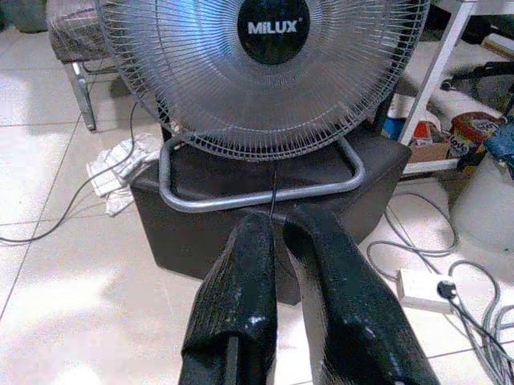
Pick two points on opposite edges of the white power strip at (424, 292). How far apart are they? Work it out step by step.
Actual span ≈ 9.4 cm
Edge pixels: (422, 309), (428, 272)
Span in pixels = √((428 - 422)² + (309 - 272)²) = 37 px
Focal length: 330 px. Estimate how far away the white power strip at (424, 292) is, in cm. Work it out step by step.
Distance from the camera = focal length × actual span / span in pixels = 330 × 9.4 / 37 = 83.8 cm
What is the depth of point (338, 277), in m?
0.065
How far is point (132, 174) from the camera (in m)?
1.044
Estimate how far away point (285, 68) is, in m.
0.476
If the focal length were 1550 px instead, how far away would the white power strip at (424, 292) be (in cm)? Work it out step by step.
Distance from the camera = focal length × actual span / span in pixels = 1550 × 9.4 / 37 = 393.8 cm
